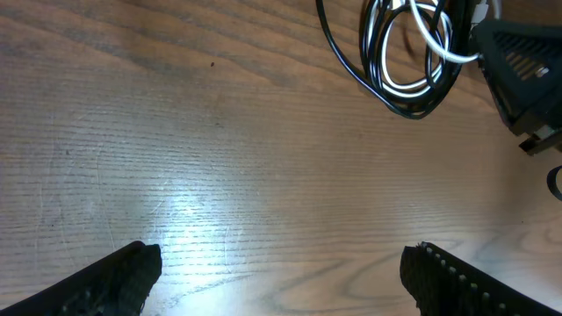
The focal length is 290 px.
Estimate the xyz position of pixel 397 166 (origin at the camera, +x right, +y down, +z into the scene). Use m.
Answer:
(0.120, 0.008, 0.300)

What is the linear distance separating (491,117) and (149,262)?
379 mm

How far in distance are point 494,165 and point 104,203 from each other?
433 millimetres

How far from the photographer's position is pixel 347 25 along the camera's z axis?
0.741 ft

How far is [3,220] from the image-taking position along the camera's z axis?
18.5 centimetres

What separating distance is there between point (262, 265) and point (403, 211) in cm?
17.2

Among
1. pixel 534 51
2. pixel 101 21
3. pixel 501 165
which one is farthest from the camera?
pixel 501 165

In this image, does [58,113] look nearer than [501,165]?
Yes

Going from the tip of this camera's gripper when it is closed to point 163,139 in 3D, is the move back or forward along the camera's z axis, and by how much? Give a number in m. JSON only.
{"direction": "forward", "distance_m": 0.109}

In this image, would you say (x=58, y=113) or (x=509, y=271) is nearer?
(x=58, y=113)

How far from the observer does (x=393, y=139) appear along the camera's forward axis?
0.933ft

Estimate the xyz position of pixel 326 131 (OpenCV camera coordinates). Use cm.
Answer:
(3.8, -2.4, 25.3)

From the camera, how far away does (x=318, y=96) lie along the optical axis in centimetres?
23.8

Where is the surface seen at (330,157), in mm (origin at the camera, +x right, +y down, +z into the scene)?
(44, -1, 264)

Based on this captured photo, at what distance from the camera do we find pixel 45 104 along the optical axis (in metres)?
0.17

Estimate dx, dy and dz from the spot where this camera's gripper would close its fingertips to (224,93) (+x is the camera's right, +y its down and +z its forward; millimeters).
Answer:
(-42, -81, 114)

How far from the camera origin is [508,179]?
387 mm

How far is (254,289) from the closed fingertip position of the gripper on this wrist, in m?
0.22

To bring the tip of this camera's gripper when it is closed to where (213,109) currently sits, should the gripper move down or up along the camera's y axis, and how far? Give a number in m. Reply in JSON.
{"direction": "up", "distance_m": 0.070}

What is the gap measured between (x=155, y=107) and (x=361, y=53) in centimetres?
16.7

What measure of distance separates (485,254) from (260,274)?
36.9cm

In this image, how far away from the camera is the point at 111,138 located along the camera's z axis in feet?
0.63

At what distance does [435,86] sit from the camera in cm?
27.3

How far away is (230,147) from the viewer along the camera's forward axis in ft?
0.74

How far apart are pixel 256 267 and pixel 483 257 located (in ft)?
1.23

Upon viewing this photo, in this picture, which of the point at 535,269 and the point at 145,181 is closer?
the point at 145,181

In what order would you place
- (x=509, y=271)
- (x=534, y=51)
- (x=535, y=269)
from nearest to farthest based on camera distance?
1. (x=534, y=51)
2. (x=509, y=271)
3. (x=535, y=269)
